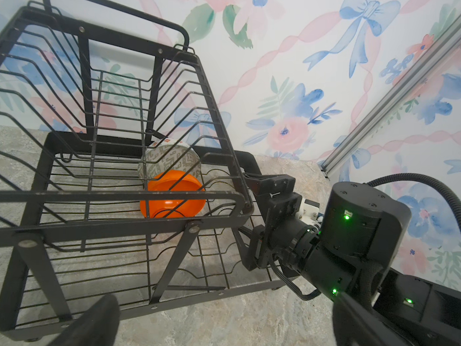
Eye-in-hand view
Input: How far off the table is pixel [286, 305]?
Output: Approximately 0.0 centimeters.
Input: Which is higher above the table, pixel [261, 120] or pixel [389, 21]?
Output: Pixel [389, 21].
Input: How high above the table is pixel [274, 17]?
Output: Approximately 31.0 centimeters.
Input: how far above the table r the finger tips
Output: Approximately 29.0 centimeters.
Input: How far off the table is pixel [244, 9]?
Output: Approximately 30.2 centimeters.
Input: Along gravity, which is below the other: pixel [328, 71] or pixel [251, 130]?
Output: Pixel [251, 130].
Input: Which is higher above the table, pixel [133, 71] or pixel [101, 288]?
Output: Pixel [133, 71].
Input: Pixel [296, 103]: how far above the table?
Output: Approximately 16.8 centimeters.
